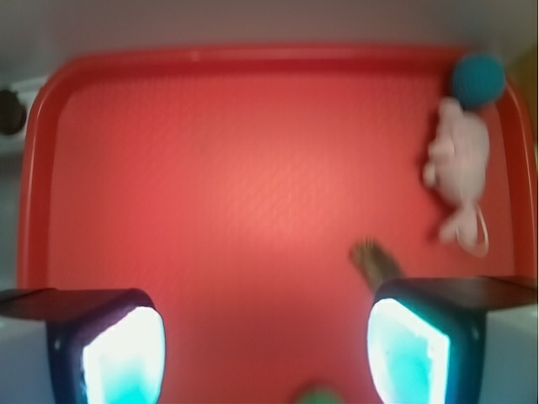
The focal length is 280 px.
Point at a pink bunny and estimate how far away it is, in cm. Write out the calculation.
Pixel: (460, 165)
Edges: (422, 173), (485, 177)
Size in the image = sqrt((485 - 422)^2 + (177 - 173)^2) = 63 px
Physical size ≈ 4.2 cm
Depth = focal length * physical size / size in the image = 280 * 4.2 / 63 = 18.7 cm
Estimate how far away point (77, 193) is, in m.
0.22
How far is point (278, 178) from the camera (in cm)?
21.6
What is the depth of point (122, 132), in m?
0.22
